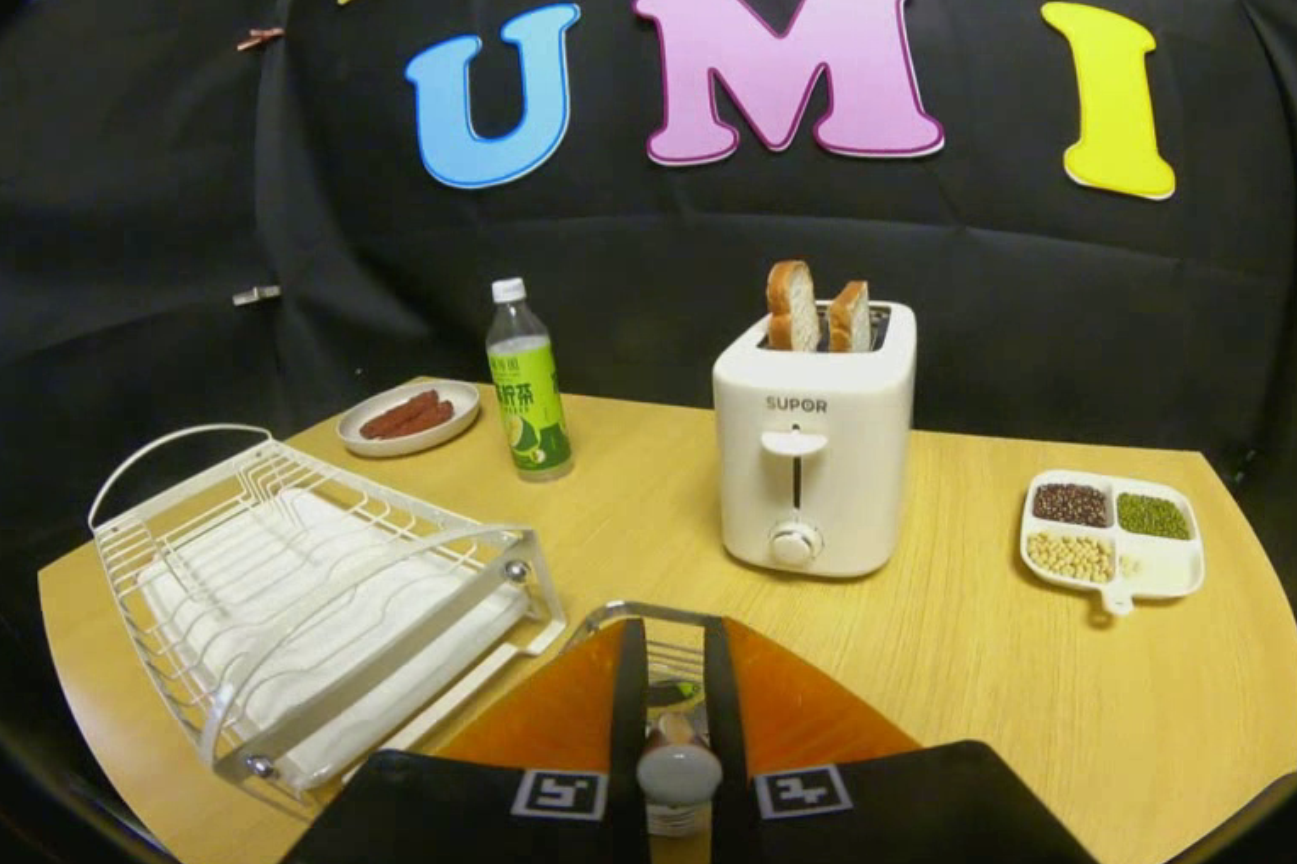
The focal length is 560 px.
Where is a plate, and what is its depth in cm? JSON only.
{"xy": [459, 391], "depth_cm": 72.3}
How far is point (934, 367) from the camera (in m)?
0.59
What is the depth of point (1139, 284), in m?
0.46
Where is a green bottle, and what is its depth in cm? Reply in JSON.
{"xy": [520, 348], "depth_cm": 45.9}
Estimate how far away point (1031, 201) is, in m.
0.48
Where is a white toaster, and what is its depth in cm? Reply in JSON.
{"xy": [807, 403], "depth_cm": 29.4}
